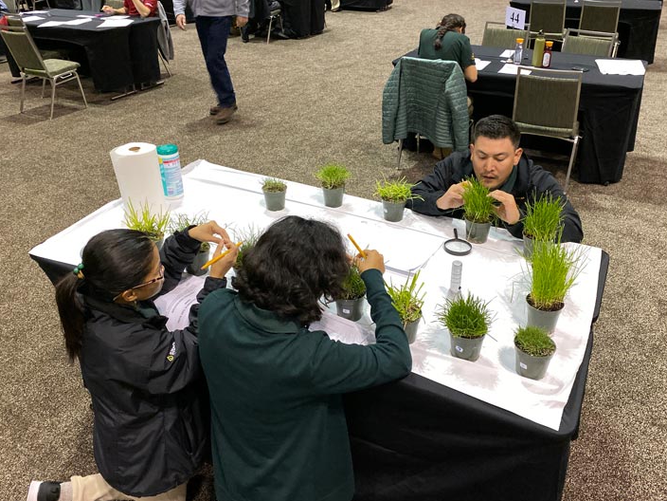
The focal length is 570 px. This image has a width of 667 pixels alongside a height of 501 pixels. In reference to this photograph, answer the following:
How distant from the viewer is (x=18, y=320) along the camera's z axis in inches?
105

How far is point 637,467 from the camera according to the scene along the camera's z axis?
1876 mm

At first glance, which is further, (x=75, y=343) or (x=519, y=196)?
(x=519, y=196)

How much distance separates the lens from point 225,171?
8.04 feet

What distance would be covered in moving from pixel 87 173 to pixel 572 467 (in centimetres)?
364

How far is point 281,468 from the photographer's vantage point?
1.33 metres

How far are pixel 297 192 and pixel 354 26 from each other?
23.7 feet

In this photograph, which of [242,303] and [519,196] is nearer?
[242,303]

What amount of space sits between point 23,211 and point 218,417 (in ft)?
9.40

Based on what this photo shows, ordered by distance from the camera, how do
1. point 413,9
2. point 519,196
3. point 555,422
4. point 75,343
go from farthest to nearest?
1. point 413,9
2. point 519,196
3. point 75,343
4. point 555,422

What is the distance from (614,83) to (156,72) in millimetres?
4299

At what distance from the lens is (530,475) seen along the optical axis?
1.32 meters

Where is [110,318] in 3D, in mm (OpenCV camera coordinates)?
(-545, 166, 1417)

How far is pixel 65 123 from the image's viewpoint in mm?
5083

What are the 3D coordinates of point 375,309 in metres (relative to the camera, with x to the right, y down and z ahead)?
(0.10, 0.14, 1.36)

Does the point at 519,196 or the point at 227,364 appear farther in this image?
the point at 519,196

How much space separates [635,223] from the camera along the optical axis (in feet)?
10.8

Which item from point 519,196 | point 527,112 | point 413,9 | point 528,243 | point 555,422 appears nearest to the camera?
point 555,422

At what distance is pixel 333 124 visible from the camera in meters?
4.91

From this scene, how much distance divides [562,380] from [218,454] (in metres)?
0.86

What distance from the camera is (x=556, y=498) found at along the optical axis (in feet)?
4.46

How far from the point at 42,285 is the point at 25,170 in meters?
1.69

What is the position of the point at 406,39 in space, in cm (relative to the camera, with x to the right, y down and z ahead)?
(100, -288, 782)
